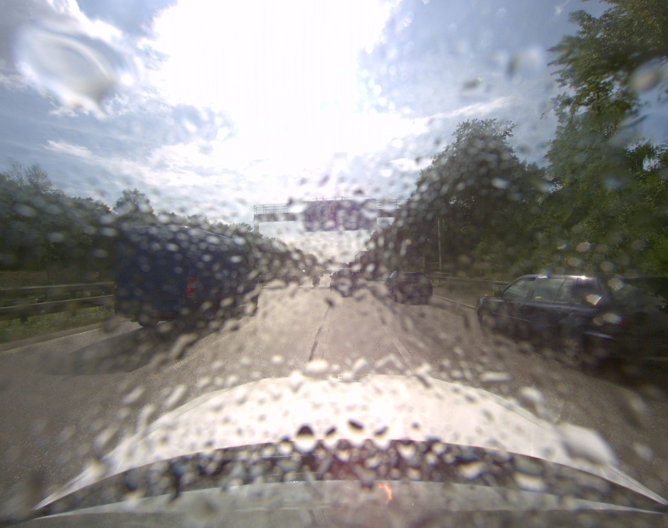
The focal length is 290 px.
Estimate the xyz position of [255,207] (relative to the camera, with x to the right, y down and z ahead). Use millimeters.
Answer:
(-8590, -6024, 31485)

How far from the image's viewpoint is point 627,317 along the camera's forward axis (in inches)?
136

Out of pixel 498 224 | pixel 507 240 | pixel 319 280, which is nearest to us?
pixel 319 280

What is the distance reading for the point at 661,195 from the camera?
43.1 feet

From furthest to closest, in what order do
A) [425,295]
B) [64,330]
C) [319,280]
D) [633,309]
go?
[319,280] → [425,295] → [64,330] → [633,309]

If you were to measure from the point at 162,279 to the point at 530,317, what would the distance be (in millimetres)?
7625

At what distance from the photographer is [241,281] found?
1002 cm

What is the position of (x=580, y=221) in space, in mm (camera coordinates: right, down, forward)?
(15644, -2661, 17711)

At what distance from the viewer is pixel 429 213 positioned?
1211 inches

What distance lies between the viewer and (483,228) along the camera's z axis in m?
32.0

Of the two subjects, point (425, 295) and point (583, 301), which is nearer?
point (583, 301)

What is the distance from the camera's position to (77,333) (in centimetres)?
812

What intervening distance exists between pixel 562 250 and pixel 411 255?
42571 millimetres

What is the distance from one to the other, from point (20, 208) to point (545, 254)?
255ft

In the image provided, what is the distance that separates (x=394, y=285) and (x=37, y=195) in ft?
187

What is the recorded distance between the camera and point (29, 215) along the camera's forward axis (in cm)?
4343

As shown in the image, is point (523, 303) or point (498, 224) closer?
point (523, 303)

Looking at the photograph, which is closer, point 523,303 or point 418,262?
point 523,303

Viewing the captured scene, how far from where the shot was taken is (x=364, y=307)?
1129 centimetres

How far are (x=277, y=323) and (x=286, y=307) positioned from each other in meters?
3.73

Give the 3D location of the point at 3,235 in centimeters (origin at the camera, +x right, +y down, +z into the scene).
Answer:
(-5762, -491, 5149)

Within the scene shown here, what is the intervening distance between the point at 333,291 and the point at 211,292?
946 cm

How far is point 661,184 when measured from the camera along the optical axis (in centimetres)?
1307
